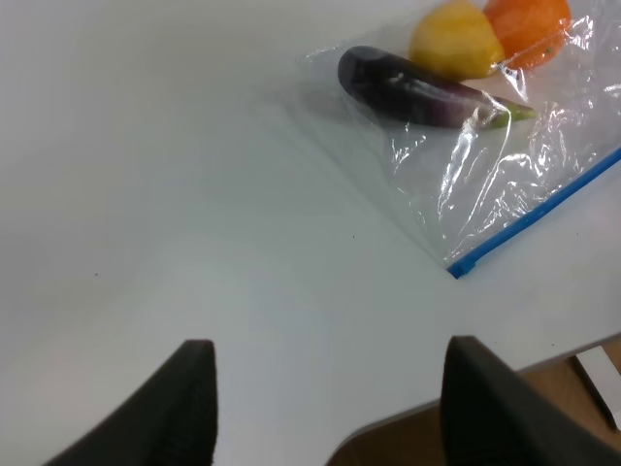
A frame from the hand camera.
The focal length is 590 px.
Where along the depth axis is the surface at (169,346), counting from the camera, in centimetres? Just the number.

39.3

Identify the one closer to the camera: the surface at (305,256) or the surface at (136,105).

surface at (305,256)

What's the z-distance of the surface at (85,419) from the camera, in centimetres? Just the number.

9.1

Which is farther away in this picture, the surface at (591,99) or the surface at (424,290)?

surface at (591,99)

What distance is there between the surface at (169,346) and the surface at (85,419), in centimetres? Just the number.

31.2

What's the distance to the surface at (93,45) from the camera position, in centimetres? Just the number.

54.7

